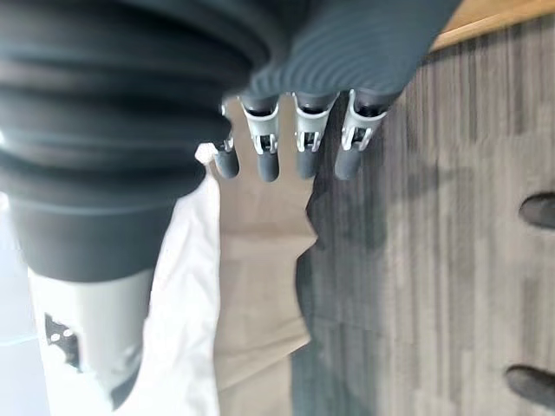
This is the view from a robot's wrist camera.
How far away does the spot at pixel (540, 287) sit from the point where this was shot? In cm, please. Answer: That's 48.5 centimetres.
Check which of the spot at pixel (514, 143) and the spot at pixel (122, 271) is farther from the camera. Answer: Looks like the spot at pixel (514, 143).
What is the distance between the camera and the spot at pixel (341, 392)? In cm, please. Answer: Depth: 80.3 centimetres.
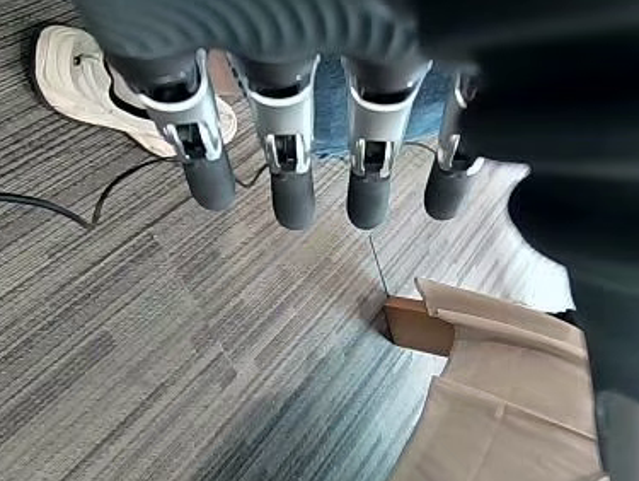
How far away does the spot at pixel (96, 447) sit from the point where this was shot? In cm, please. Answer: That's 71.6 centimetres.
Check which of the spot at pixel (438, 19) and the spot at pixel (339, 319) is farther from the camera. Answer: Looks like the spot at pixel (339, 319).
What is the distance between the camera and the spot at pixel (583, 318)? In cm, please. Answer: Depth: 8.3 centimetres.
